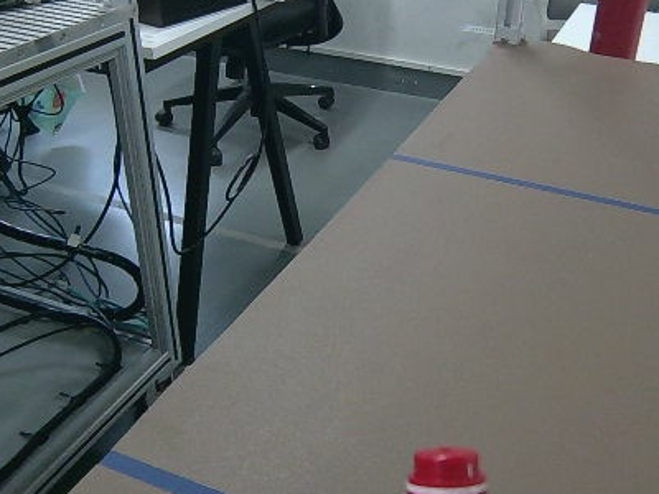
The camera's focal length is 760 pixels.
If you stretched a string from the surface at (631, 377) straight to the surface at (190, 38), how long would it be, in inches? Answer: 43.4 inches.
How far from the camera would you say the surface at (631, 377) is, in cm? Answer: 46.0 centimeters.
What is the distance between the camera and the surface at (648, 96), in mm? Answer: 842 millimeters.
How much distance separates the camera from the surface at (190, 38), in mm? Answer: 1370 millimeters.
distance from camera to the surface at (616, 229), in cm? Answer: 60.5 centimeters.
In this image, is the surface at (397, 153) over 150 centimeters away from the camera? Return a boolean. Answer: False
